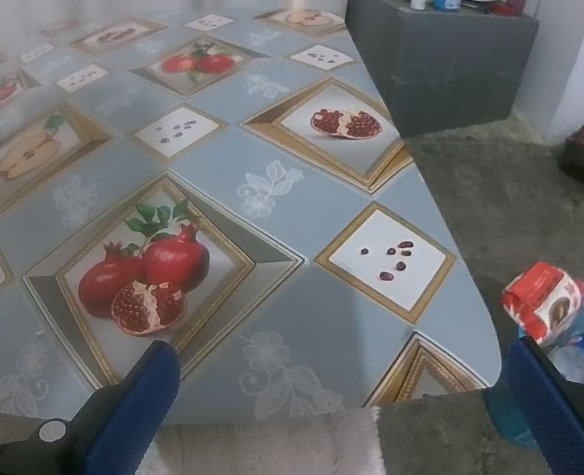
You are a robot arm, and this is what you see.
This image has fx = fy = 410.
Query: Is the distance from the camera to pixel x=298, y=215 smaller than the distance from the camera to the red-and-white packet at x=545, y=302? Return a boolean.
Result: True
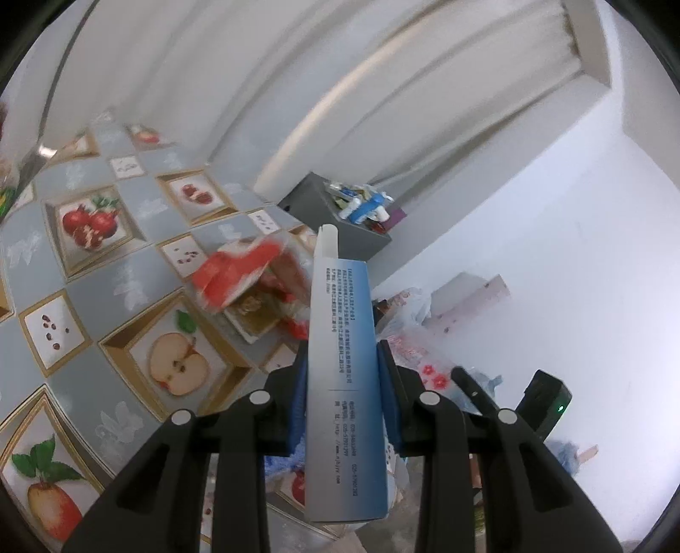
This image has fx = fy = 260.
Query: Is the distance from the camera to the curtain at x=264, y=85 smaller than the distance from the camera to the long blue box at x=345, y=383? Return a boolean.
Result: False
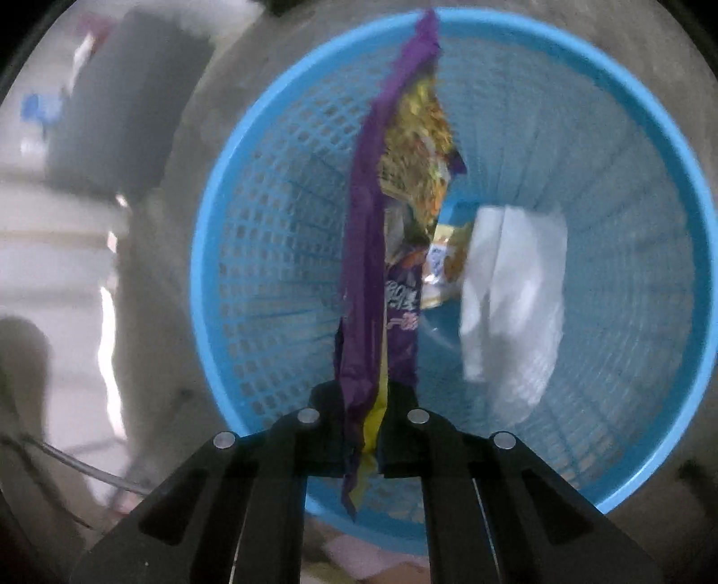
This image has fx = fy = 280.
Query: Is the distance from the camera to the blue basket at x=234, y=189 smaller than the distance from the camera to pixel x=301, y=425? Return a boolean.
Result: False
